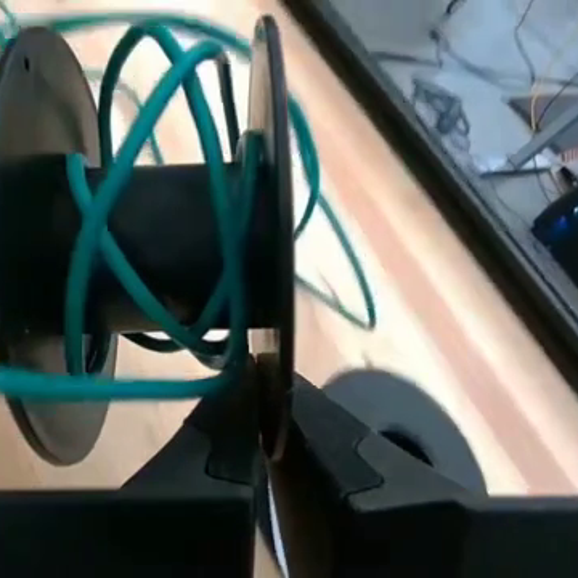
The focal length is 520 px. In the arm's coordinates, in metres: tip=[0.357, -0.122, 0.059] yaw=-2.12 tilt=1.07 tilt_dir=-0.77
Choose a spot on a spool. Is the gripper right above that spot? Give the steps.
Spool: at (138, 241)
Where the gripper would land: (166, 476)
Offset right in the picture ≈ -0.035 m
Offset up in the picture ≈ 0.006 m
Picture right, in the arm's axes = (cos(yaw), sin(yaw)) = (cos(-2.12), sin(-2.12)) = (-0.522, -0.853)
Picture up, in the arm's axes = (-sin(yaw), cos(yaw)) = (0.853, -0.522)
Move = offset right * picture right + offset up * picture up = -0.035 * (-0.522, -0.853) + 0.006 * (0.853, -0.522) = (0.023, 0.027) m
New position = tip + move = (0.357, -0.122) + (0.023, 0.027) = (0.380, -0.095) m
Length of the move = sqrt(0.023^2 + 0.027^2) = 0.035 m
Lined up (within 0.02 m)? 0.035 >= 0.02, so no
